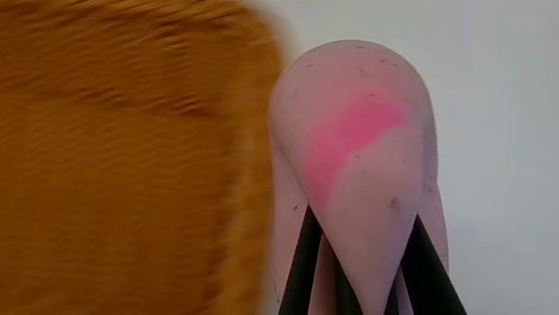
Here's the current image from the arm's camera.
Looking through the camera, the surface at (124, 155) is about 31.9 cm away.
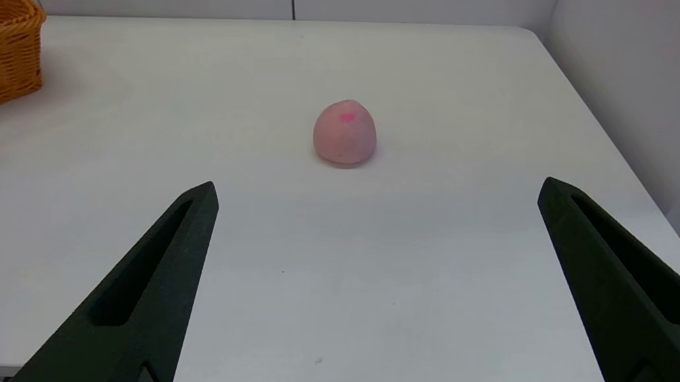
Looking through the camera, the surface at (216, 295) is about 28.6 cm away.
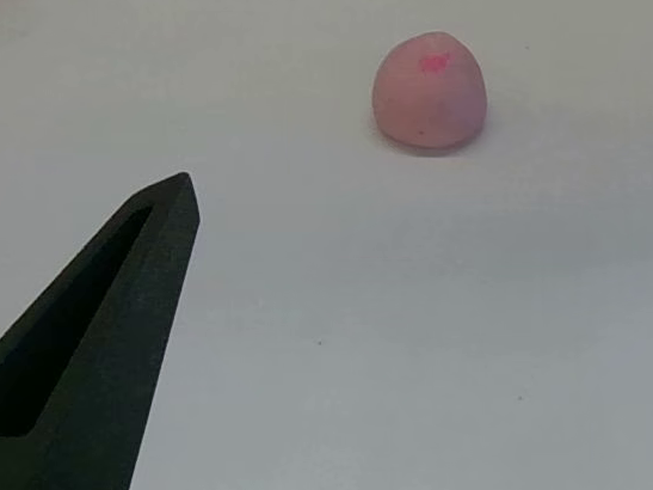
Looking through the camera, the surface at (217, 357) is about 31.1 cm away.
